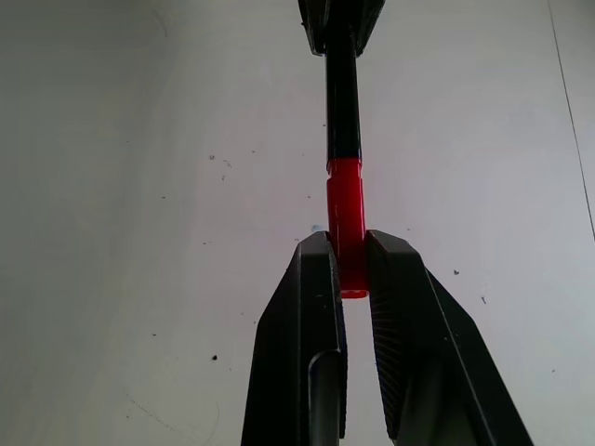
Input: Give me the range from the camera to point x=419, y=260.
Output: Roughly 7.8 cm.
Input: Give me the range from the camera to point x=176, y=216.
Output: Roughly 17.3 cm.
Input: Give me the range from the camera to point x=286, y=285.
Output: Roughly 7.3 cm.
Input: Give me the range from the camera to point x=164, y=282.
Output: Roughly 16.1 cm.
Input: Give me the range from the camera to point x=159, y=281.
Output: Roughly 16.0 cm.
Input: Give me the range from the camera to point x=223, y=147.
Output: Roughly 19.4 cm.
